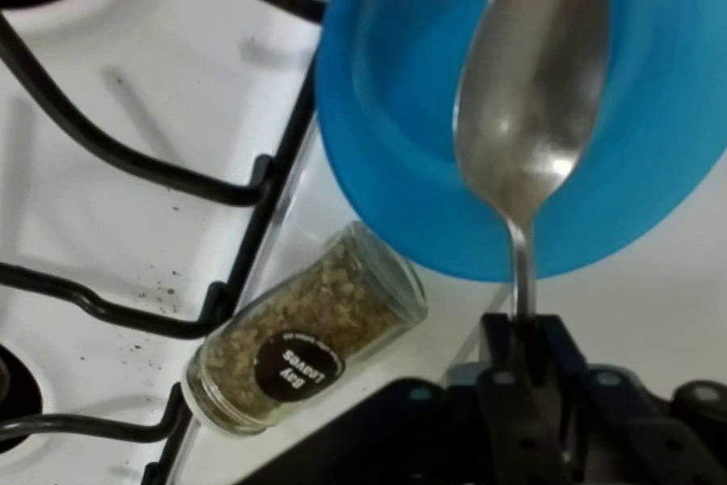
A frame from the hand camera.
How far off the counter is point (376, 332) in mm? 45
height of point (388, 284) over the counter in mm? 40
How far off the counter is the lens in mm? 202
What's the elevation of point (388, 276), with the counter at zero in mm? 37
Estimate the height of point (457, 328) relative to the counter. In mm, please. 0
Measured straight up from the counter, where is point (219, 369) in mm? 40
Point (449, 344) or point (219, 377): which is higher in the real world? point (219, 377)
